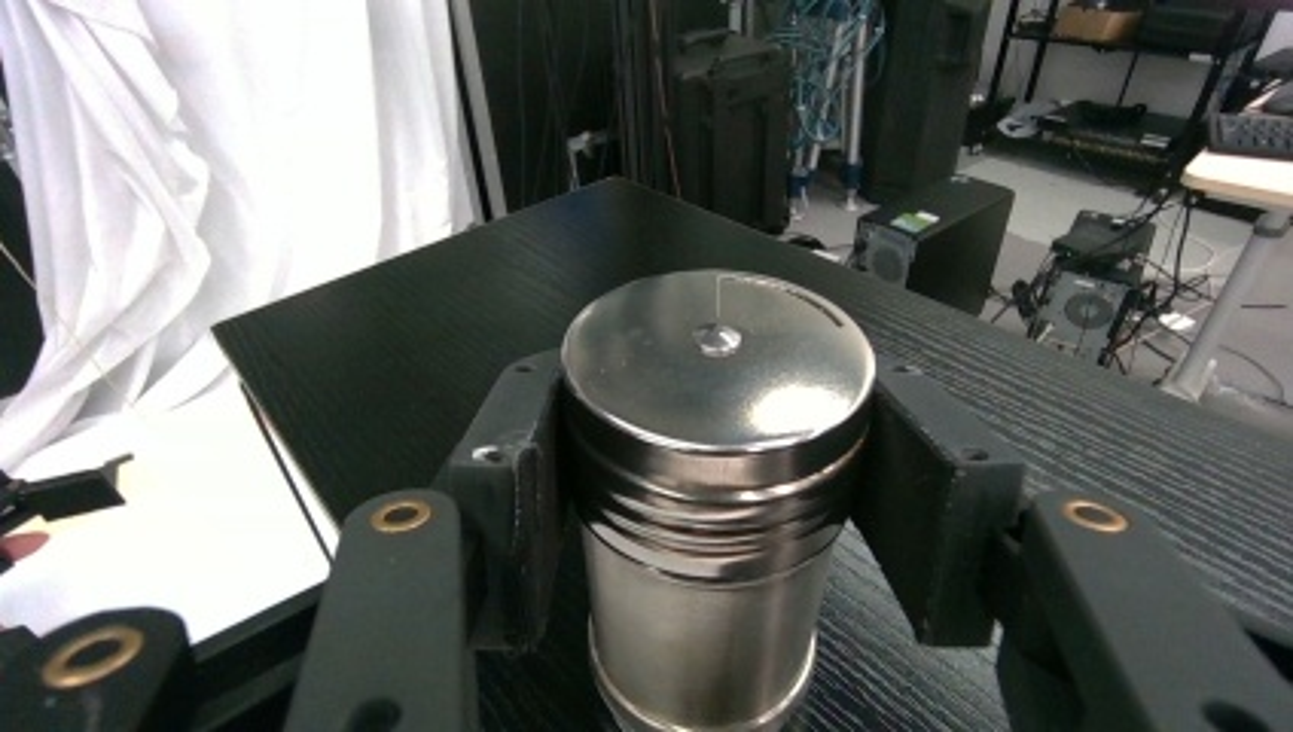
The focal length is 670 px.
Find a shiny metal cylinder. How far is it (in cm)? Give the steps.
Location: (721, 364)
Edge pixels: (577, 501), (846, 501)
Span in pixels = 846 - 577 = 269 px
Real span ≈ 3.0 cm
Depth = focal length × real span / span in pixels = 670 × 3.0 / 269 = 7.5 cm
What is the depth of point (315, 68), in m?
1.499
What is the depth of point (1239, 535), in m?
0.151
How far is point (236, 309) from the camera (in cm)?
161.8
